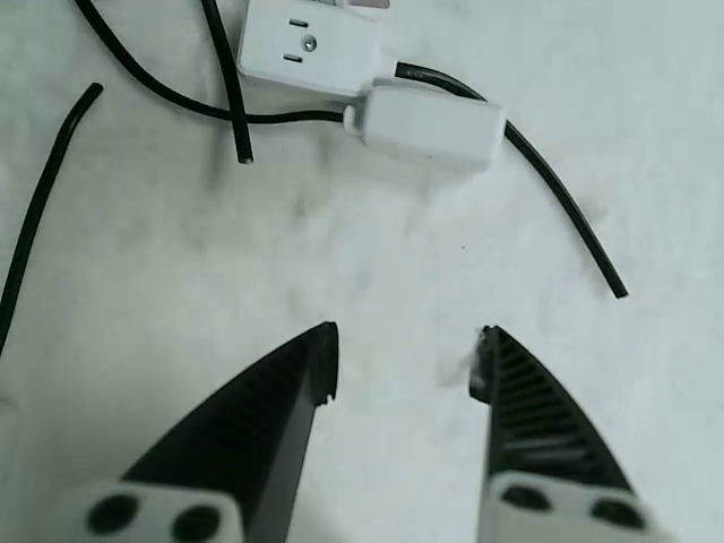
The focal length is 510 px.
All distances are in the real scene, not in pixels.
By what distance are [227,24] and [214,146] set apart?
0.045 meters

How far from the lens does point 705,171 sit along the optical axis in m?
0.200

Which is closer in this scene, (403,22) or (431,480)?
(403,22)

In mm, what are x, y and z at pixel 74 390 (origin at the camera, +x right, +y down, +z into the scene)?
(-121, 48, 208)

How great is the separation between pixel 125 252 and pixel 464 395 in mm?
148

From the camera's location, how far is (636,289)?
0.206 m

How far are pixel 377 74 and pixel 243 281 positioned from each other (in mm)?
94

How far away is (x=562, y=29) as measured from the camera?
0.193 m

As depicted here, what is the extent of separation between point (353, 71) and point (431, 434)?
145 millimetres

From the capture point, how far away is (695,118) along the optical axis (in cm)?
19.8

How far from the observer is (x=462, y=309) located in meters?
0.206

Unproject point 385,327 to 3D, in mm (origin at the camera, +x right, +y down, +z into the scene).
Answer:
(5, 23, 206)

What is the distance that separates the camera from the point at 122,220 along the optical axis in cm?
20.0

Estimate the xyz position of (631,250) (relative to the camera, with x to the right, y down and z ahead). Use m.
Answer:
(0.103, -0.008, 0.204)

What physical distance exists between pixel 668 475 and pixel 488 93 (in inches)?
6.91

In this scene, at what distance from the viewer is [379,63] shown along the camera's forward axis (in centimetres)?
18.6

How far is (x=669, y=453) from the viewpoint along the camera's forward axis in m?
0.215

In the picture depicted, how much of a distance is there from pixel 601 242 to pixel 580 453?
13.7cm

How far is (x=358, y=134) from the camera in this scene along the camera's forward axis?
0.187m
